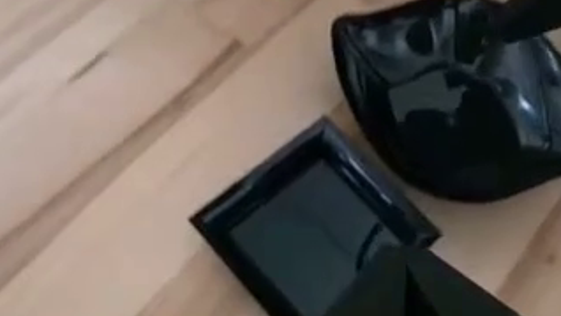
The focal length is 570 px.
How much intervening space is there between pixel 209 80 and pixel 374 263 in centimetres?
16.6

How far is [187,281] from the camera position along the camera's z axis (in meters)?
0.210

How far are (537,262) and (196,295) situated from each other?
126 millimetres

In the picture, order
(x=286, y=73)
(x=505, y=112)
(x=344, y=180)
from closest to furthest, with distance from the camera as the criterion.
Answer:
(x=505, y=112)
(x=344, y=180)
(x=286, y=73)

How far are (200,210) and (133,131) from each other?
4.9 centimetres

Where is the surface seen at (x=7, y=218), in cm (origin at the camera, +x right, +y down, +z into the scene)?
(-10.0, 2.3, 22.5)

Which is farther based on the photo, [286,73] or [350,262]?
[286,73]

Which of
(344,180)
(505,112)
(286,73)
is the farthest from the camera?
(286,73)

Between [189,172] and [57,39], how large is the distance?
0.088m

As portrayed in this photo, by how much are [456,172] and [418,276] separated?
12.0cm

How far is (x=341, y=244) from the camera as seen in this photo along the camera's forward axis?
0.681 ft

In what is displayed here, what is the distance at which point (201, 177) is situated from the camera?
22.7cm

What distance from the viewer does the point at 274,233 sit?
212 millimetres

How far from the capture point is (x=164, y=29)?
10.22 inches

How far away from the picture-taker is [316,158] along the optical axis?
0.222m

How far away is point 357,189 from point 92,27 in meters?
0.138

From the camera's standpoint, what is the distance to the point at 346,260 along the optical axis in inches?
8.07

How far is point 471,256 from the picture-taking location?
205 mm

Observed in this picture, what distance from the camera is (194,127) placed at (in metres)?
0.237

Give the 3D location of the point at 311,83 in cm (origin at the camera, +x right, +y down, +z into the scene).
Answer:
(1.4, -3.1, 24.2)

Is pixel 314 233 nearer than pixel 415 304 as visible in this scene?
No

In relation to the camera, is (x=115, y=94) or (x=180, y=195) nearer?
(x=180, y=195)

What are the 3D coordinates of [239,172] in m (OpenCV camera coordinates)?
(-0.015, 0.006, 0.227)
